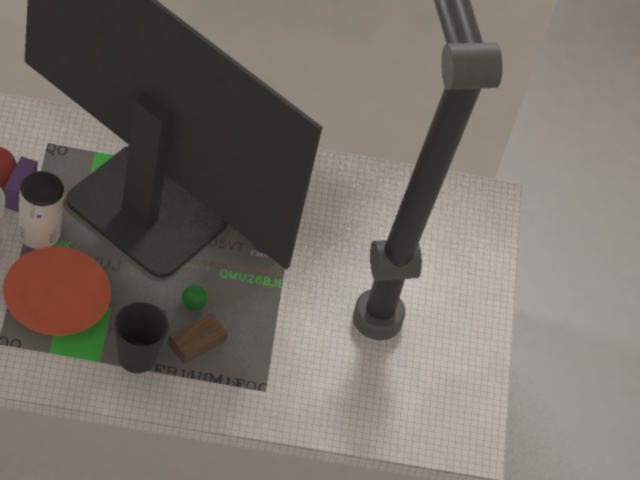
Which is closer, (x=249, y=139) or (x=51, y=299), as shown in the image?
(x=249, y=139)

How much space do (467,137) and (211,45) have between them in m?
0.99

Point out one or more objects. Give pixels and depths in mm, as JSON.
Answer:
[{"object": "can", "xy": [40, 209], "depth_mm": 3266}, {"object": "cup", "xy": [139, 335], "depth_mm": 3268}]

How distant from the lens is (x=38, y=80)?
391.7 cm

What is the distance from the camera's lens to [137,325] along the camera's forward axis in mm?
3251

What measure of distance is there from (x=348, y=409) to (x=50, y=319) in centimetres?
47.1

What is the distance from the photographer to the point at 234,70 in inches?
118.99

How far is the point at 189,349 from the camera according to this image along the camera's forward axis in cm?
326.1

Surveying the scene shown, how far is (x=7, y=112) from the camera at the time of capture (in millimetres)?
3503

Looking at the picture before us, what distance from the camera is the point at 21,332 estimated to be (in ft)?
10.71

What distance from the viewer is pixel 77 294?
10.870 ft

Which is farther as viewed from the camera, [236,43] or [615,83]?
[615,83]

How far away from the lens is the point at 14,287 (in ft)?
10.81

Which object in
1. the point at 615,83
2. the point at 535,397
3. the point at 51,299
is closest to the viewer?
the point at 51,299

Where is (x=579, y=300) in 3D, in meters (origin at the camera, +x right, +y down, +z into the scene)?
(0.523, 0.122, 4.370)

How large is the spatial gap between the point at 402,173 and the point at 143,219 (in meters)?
0.45

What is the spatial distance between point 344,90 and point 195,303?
0.70 metres

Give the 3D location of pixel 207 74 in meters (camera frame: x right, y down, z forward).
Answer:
(-0.160, -0.235, 3.074)
